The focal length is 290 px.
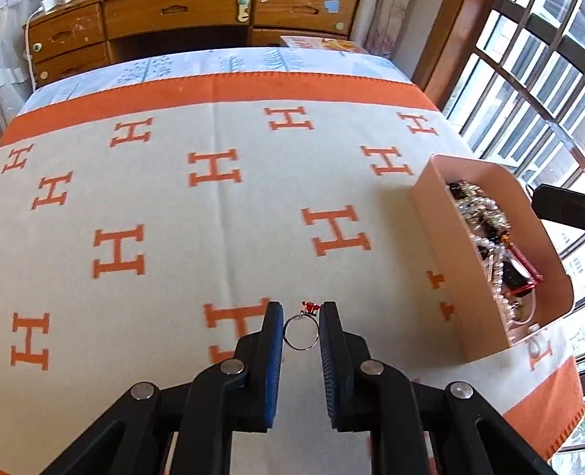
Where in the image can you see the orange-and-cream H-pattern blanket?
(154, 211)

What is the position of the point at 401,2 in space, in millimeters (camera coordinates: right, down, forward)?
(350, -764, 671)

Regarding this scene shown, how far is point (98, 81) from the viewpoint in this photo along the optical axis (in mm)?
327

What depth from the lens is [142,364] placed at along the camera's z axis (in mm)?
158

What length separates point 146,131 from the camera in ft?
0.882

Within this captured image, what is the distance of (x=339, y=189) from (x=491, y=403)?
0.753 feet

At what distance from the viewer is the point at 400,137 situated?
1.038 ft

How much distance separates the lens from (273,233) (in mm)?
222

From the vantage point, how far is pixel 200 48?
2.629ft

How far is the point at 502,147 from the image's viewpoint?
120.4 centimetres

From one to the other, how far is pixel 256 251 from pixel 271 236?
0.056ft

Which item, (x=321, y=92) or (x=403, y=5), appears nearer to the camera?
(x=321, y=92)

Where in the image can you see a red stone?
(300,330)

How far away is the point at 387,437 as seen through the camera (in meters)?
0.052

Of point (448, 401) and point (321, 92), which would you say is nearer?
point (448, 401)

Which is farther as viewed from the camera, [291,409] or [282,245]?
[282,245]

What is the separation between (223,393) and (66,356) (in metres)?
0.167

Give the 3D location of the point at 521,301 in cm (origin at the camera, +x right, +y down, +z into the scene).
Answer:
(21.6, 6.0, 20.9)

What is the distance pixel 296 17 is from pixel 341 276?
3.011 feet
